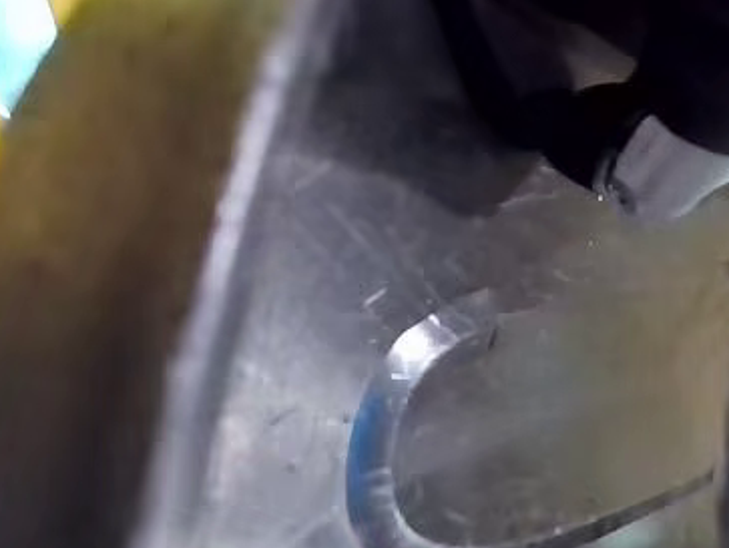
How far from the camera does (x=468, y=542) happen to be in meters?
0.151

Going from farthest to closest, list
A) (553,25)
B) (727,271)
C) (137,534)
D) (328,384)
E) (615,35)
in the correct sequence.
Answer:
(727,271), (328,384), (553,25), (615,35), (137,534)

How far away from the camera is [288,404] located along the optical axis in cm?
12.6

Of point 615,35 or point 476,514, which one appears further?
point 476,514

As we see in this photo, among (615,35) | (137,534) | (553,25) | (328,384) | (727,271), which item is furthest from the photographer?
(727,271)

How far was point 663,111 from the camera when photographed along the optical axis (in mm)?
87

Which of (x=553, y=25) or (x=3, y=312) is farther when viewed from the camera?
(x=553, y=25)

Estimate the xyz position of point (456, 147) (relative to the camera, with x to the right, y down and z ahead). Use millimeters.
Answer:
(19, -25, 124)

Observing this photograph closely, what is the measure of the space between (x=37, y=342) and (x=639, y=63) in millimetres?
80

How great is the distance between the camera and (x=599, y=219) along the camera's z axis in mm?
162

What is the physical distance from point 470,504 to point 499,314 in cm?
4.6

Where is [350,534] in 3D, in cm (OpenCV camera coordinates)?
(-0.2, 5.6, 14.0)

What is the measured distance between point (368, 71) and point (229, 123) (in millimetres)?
54

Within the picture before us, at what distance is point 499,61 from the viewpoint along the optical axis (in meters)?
0.107

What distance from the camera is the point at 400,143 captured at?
0.389 feet

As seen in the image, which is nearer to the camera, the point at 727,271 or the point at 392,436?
the point at 392,436

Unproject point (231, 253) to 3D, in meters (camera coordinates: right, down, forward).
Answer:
(-0.010, -0.002, 0.052)

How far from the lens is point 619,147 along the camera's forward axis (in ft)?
0.344

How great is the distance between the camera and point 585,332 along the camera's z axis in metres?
0.167

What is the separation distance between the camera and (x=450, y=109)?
0.116 metres

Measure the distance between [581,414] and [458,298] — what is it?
0.193 feet

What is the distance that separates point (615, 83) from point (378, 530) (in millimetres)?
105

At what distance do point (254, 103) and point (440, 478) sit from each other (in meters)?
0.114
